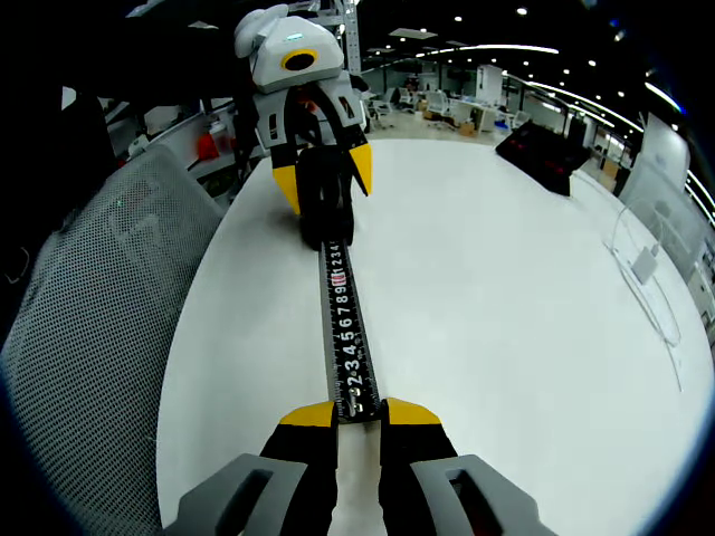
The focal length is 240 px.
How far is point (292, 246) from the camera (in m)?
0.217
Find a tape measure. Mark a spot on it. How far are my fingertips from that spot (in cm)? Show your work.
Where the fingertips would meet: pixel (366, 392), depth ≈ 12.5 cm
Tape measure: pixel (355, 396), depth ≈ 11.7 cm
Ahead = object depth - fingertip depth = 11.7 - 12.5 = -0.8 cm
Right of the fingertips ≈ -0.6 cm
Down from the fingertips ≈ -0.1 cm
Total distance = √(ahead² + right² + down²) = √((-0.8)² + (-0.6)² + (-0.1)²) = 1.0 cm
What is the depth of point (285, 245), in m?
0.220
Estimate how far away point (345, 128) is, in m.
0.180
